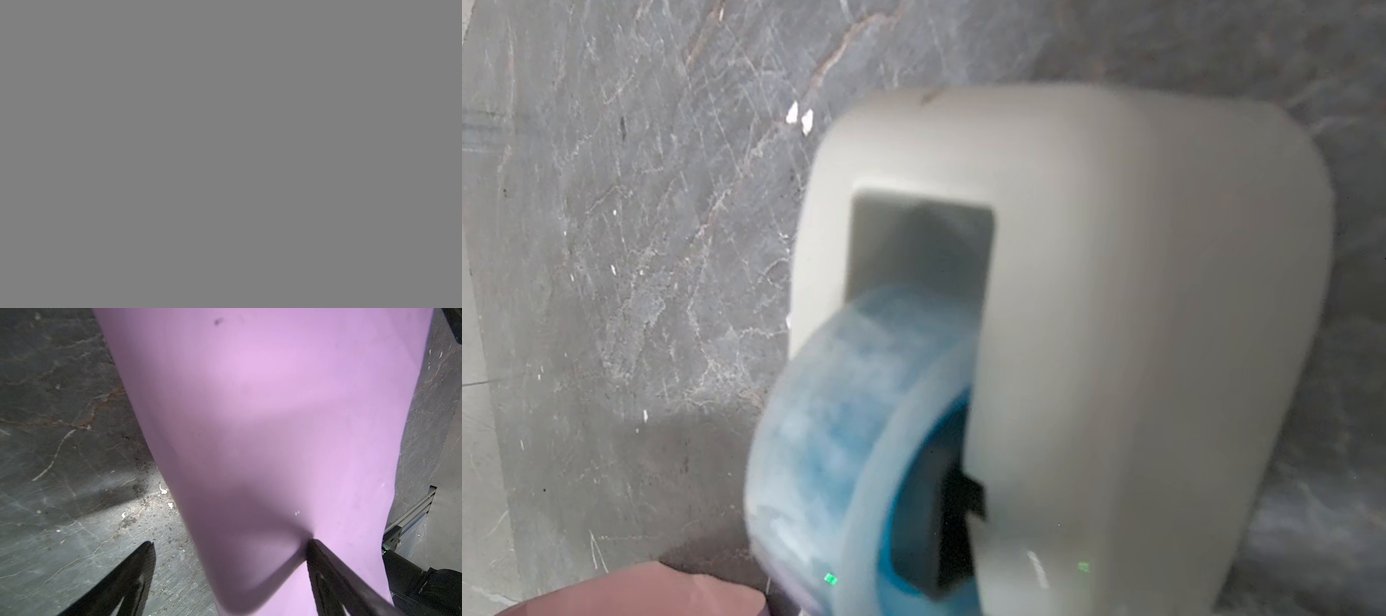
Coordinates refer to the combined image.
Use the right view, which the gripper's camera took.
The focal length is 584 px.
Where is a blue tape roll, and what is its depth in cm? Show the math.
Position in the image: (846, 427)
Edges: (745, 485), (948, 484)
Size in pixels = sqrt((948 - 745)^2 + (485 - 484)^2) = 203 px
Physical size: about 2.4 cm
Depth = focal length * physical size / size in pixels = 584 * 2.4 / 203 = 6.9 cm
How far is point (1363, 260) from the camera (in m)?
0.075
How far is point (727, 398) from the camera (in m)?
0.213
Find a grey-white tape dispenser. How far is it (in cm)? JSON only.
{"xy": [1144, 292], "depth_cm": 5.4}
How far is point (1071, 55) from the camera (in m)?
0.100
